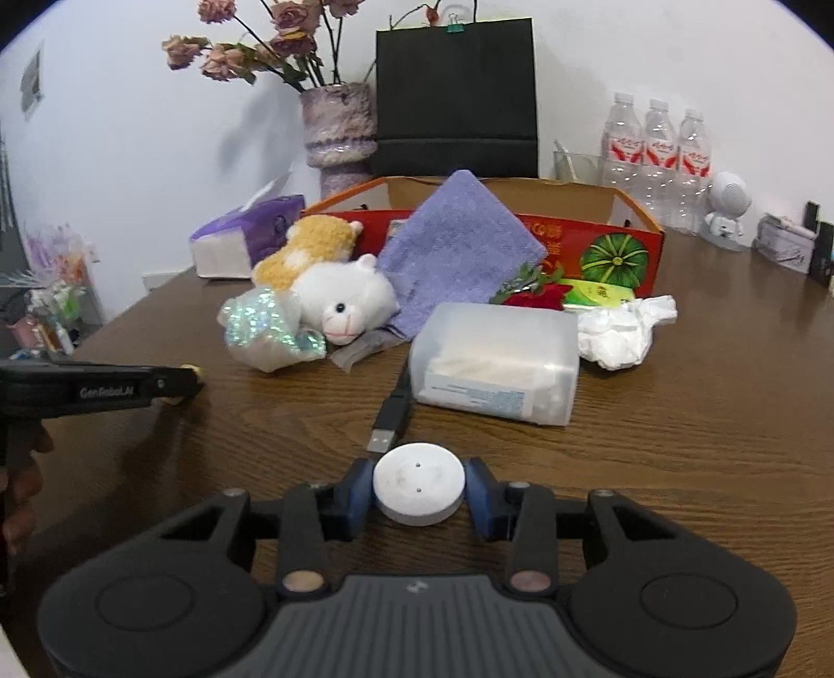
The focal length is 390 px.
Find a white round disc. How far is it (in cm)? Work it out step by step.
Location: (418, 482)
Opposite edges: (419, 442), (419, 526)
Span in the image = 526 - 442 = 84 px
Physical span ≈ 3.5 cm
Depth = focal length * physical span / span in the image = 390 * 3.5 / 84 = 16.2 cm
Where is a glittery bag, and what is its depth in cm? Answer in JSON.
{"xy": [260, 328], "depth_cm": 22.5}
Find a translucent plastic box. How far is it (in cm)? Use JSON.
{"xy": [495, 359], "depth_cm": 18.6}
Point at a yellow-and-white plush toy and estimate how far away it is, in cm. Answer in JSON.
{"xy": [323, 237], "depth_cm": 29.4}
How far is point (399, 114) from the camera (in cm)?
50.9
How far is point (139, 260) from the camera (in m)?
1.058
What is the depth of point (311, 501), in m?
0.086
